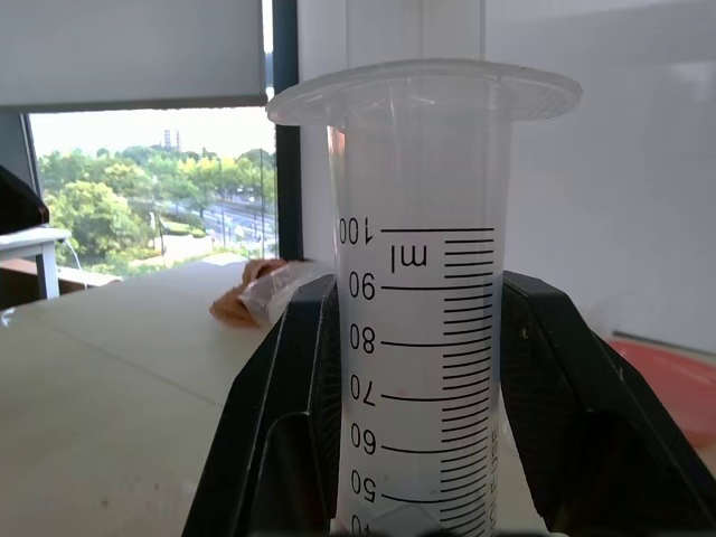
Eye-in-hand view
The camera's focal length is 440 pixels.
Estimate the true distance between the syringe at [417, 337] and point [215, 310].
0.514 m
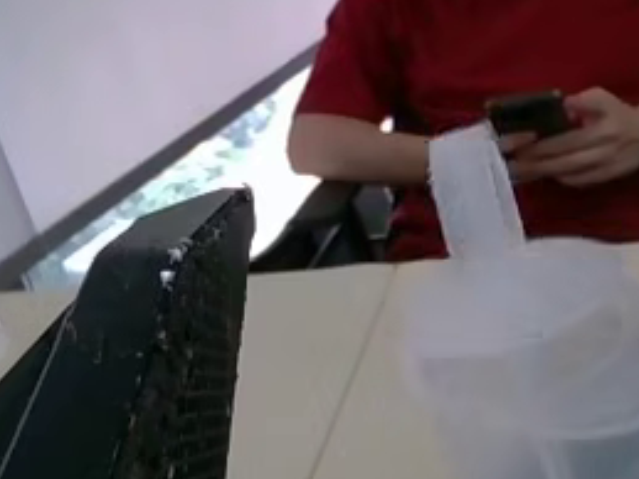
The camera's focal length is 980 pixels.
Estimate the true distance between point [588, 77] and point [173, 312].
1.080 m
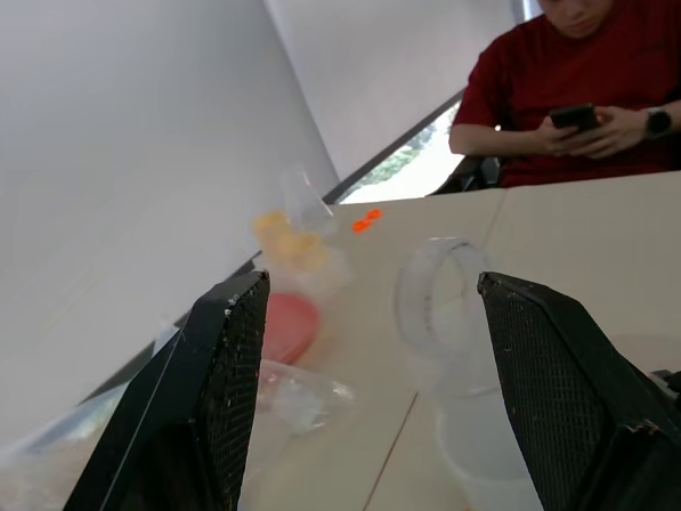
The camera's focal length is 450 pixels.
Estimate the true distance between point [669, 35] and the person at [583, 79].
0.170 m
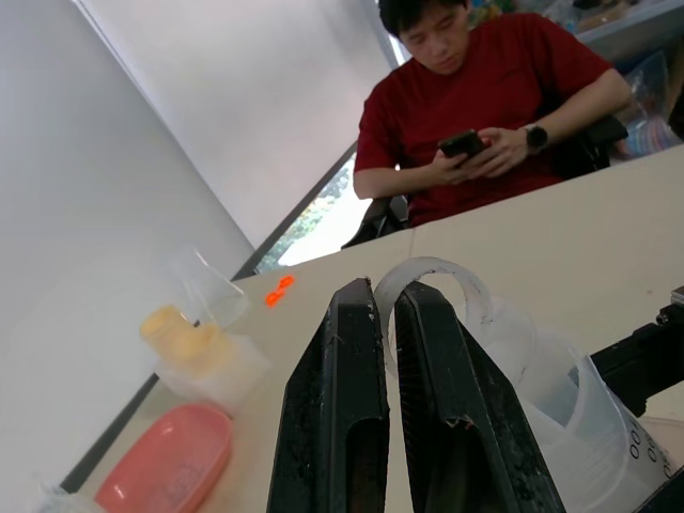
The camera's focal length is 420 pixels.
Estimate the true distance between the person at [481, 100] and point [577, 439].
1.004 m
